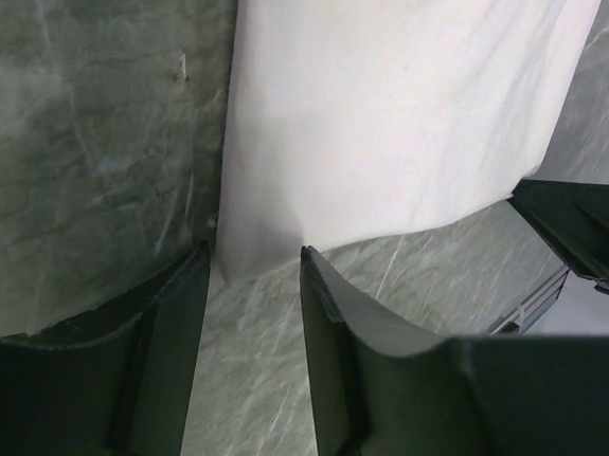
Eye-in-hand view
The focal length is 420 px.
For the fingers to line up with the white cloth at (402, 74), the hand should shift 5.9 cm right.
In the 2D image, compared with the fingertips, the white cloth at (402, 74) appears higher.
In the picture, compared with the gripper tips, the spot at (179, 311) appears lower.
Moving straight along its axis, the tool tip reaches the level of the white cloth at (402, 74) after 6.6 cm.
